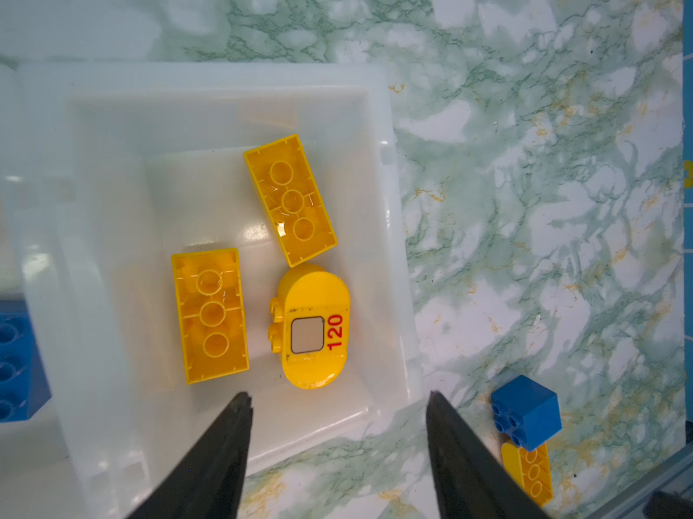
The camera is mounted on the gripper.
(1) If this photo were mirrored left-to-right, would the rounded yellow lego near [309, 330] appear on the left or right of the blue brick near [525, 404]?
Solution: Right.
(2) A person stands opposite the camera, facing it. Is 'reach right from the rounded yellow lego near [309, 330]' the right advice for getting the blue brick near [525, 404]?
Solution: No.
